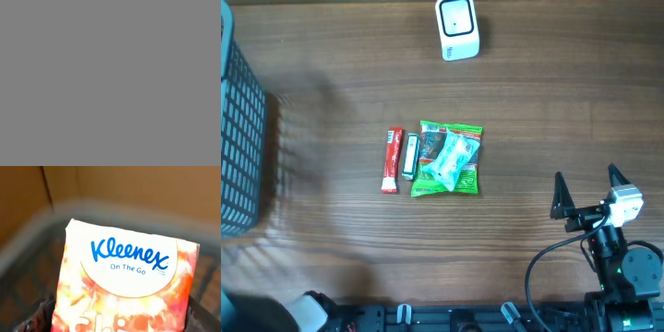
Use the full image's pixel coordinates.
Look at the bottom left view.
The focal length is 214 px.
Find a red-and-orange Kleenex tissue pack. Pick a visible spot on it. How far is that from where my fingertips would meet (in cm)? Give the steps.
Where the fingertips would meet: pixel (114, 303), depth: about 9.5 cm
Red-and-orange Kleenex tissue pack: pixel (126, 287), depth: about 7.7 cm
Forward = object depth - fingertip depth = 7.7 - 9.5 = -1.8 cm
Right of the fingertips: about 0.4 cm
Down from the fingertips: about -1.2 cm
Straight-line distance = sqrt(forward^2 + right^2 + down^2) = sqrt((-1.8)^2 + 0.4^2 + (-1.2)^2) = 2.2 cm
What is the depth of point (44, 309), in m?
0.08
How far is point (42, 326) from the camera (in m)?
0.08
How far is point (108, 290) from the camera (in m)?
0.08
